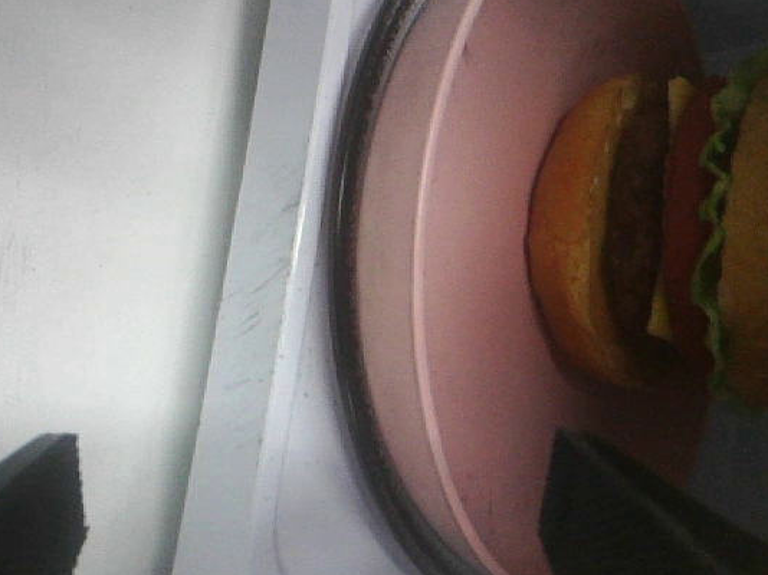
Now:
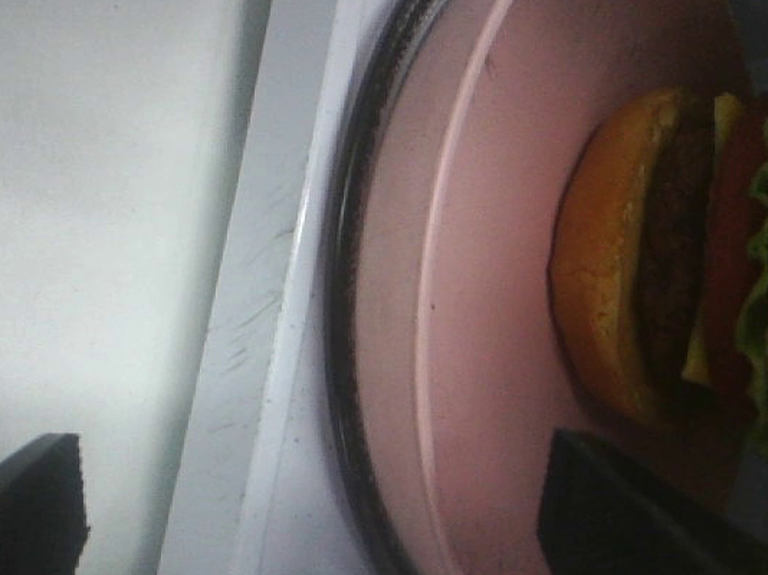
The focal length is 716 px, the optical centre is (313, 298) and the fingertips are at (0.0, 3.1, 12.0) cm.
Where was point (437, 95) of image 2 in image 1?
[422, 82]
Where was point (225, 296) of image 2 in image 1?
[237, 267]
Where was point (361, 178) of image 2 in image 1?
[358, 156]
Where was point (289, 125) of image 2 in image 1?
[291, 111]
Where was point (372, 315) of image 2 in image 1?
[372, 274]
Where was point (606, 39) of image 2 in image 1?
[571, 32]
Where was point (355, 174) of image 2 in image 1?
[353, 151]
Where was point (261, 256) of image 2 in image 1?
[269, 228]
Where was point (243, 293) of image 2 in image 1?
[254, 263]
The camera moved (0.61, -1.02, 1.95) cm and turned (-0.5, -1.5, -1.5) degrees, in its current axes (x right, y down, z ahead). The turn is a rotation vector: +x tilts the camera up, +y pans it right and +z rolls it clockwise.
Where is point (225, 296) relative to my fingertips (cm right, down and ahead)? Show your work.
Same point in image 1: (237, 267)
Lens distortion: small
With the camera's turn undone = (237, 267) rotated by (0.5, 1.5, 1.5) degrees = (257, 259)
Parallax in y = 259 - 296 = -37 px
Pixels from centre = 259 - 298 = -39 px
Depth = (focal length * move down - pixels from centre * move ahead) / parallax = (716 * (-1.02) - (-39) * 1.95) / (-37) = (-730.32 - (-76.05)) / (-37) = -654.27 / (-37) = 17.7 cm
Right of the camera = (x - centre x) * depth / focal length = (225 - 313) * 17.7 / 716 = -2.2 cm
Down from the camera = (y - centre y) * depth / focal length = (296 - 298) * 17.7 / 716 = 0.0 cm
From the fingertips = (right, down, depth) - fingertips = (-2.2, 0.0, 17.7) - (0.0, 3.1, 12.0) = (-2.2, -3.1, 5.7) cm
Would the fingertips close on that exact spot? no
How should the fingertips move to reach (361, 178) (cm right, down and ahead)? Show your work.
Same point in image 1: (358, 156)
Lens distortion: small
With the camera's turn undone = (358, 156) rotated by (0.5, 1.5, 1.5) degrees = (381, 151)
Parallax in y = 151 - 178 = -27 px
Pixels from centre = 151 - 298 = -147 px
Depth = (focal length * move down - pixels from centre * move ahead) / parallax = (716 * (-1.02) - (-147) * 1.95) / (-27) = (-730.32 - (-286.65)) / (-27) = -443.67 / (-27) = 16.4 cm
Right of the camera = (x - centre x) * depth / focal length = (361 - 313) * 16.4 / 716 = 1.1 cm
Down from the camera = (y - centre y) * depth / focal length = (178 - 298) * 16.4 / 716 = -2.7 cm
From the fingertips = (right, down, depth) - fingertips = (1.1, -2.7, 16.4) - (0.0, 3.1, 12.0) = (1.1, -5.8, 4.4) cm
Would the fingertips close on that exact spot? no
